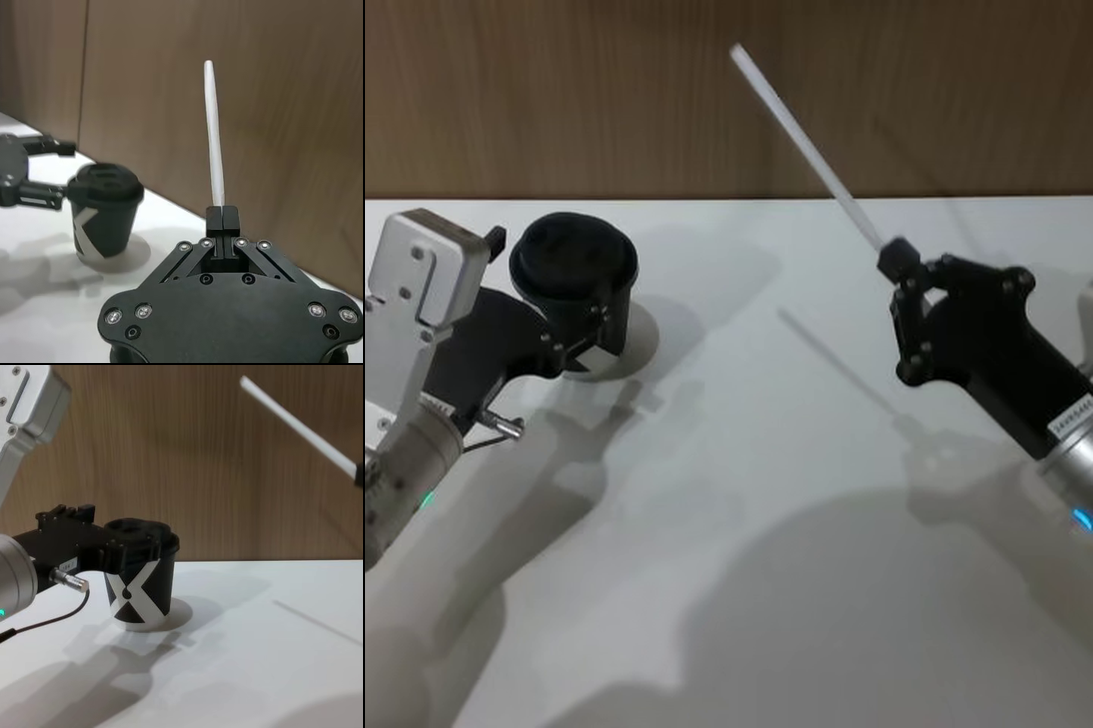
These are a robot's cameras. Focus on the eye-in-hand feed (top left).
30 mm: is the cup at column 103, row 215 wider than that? yes
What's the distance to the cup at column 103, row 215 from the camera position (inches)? 13.3 in, roughly.
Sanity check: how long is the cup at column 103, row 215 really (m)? It's about 0.120 m long.
